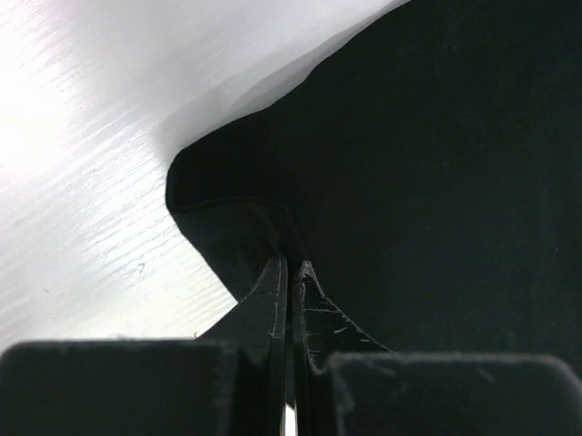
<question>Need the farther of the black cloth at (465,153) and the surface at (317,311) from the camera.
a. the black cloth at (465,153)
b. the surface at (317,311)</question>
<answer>a</answer>
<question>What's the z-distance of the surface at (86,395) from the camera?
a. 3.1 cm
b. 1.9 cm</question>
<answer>a</answer>
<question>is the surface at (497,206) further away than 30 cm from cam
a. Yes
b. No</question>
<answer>b</answer>
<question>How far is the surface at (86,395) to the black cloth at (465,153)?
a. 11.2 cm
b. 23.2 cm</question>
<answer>b</answer>
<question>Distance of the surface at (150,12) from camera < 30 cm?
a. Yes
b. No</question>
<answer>a</answer>
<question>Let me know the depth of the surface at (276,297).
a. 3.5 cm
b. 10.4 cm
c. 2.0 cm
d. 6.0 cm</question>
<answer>b</answer>
